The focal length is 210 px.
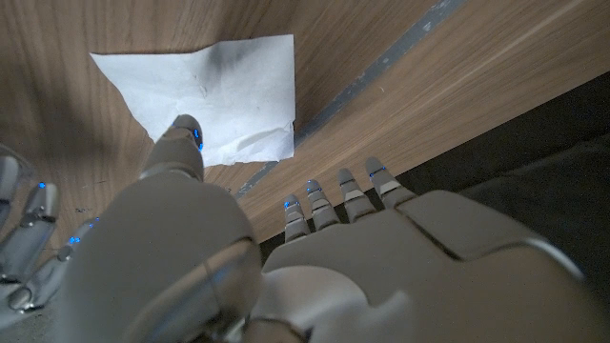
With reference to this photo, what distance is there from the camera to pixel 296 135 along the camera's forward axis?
0.898 ft

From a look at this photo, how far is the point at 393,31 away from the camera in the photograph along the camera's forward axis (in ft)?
0.58

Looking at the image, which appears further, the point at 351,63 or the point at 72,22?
the point at 351,63

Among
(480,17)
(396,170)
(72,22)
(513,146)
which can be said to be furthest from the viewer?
(396,170)

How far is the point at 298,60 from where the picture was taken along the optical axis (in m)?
0.18

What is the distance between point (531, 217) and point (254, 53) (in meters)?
0.40

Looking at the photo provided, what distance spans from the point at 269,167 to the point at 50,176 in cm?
27.3

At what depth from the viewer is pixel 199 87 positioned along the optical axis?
0.601 ft

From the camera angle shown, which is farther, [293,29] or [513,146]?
[513,146]

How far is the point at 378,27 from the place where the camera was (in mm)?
171

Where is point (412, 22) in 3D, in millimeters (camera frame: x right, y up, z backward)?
(91, 115, -172)

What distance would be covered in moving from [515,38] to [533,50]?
38mm

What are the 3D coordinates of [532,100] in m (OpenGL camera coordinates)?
(0.318, 0.096, -0.291)

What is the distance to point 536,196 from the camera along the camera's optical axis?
0.29 metres

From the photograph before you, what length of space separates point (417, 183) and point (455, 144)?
87 mm

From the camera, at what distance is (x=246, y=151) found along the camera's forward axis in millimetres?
258

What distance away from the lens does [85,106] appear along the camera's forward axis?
0.19 m

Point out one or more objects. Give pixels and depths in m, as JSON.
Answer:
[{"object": "tissue", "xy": [218, 95], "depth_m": 0.195}]
